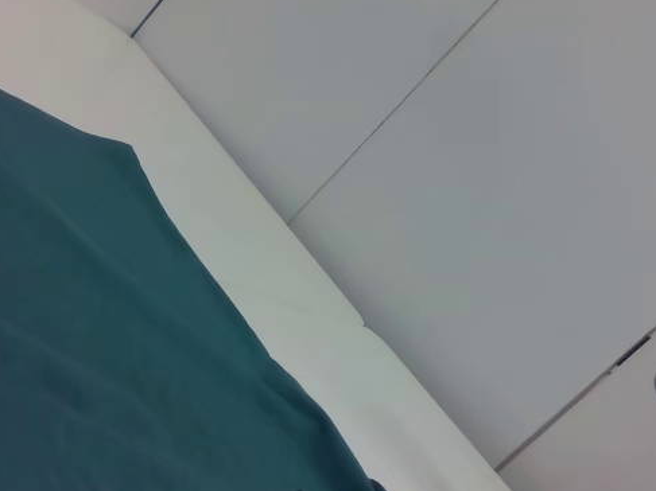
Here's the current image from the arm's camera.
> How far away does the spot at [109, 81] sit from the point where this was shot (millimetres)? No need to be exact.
around 889 mm
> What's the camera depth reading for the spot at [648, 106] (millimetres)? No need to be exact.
around 868 mm
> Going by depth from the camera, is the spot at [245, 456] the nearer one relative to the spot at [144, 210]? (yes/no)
yes
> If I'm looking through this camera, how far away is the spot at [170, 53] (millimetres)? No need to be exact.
around 1163 mm
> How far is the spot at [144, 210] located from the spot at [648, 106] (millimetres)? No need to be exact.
around 537 mm
